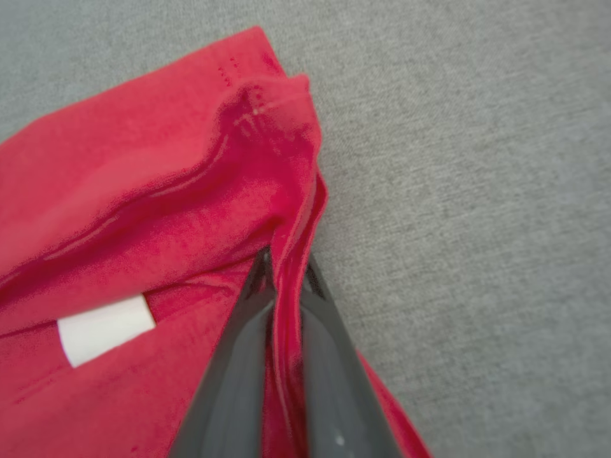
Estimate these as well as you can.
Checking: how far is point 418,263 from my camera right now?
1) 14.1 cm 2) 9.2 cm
2
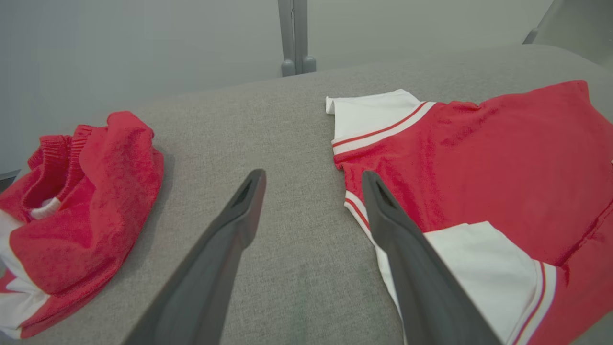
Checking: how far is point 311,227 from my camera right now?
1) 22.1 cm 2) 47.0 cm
1
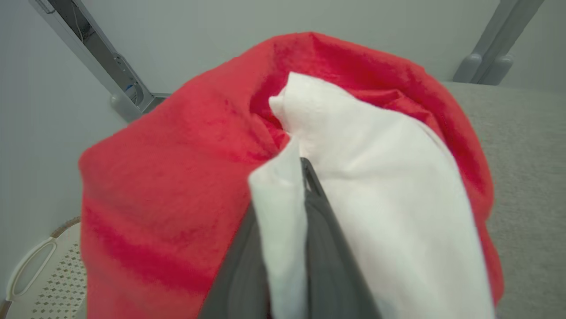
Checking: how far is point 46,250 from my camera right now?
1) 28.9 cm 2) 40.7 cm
2
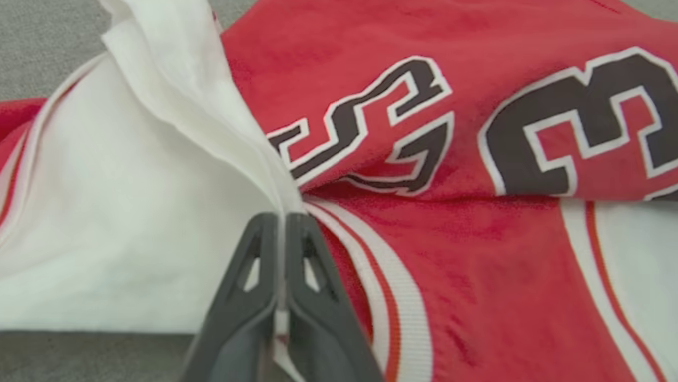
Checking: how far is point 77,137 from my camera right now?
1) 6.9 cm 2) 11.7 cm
2
